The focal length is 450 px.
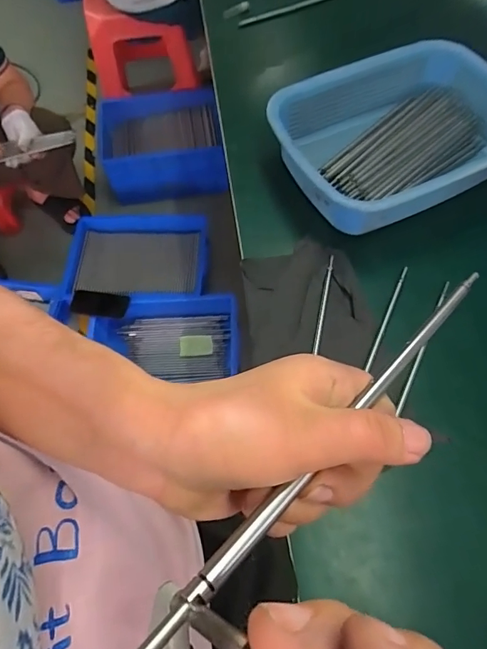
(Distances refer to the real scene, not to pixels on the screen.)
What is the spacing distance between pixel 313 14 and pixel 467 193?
1.592ft

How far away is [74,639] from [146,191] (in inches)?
56.13

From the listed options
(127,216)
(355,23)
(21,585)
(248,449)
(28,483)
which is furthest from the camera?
(127,216)

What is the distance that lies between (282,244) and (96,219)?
0.904m

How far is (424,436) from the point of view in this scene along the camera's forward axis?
0.174 meters

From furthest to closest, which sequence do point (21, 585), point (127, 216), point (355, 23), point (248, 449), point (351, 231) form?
point (127, 216)
point (355, 23)
point (351, 231)
point (21, 585)
point (248, 449)

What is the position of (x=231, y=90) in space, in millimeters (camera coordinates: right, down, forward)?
(-22, -465, 882)

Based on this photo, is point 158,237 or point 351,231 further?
point 158,237

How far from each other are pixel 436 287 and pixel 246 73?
0.579m

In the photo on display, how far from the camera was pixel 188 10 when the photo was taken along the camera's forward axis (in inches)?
46.98

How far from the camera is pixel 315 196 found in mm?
588

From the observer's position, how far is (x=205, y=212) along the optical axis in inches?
56.77

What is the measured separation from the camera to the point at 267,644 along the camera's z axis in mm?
102

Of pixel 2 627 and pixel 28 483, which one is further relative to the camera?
pixel 28 483

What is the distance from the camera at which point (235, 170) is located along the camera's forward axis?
0.692m

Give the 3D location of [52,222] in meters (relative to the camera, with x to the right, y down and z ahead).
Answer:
(-0.633, -0.342, 1.521)

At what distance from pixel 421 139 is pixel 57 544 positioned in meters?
0.642

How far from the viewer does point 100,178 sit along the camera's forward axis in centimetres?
145.4

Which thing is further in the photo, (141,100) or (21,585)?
(141,100)

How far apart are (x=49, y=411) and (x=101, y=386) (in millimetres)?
34

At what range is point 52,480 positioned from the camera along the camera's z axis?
22.8cm

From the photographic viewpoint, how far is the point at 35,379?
0.195 m

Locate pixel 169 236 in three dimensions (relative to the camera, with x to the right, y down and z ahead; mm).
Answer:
(-236, -286, 1452)
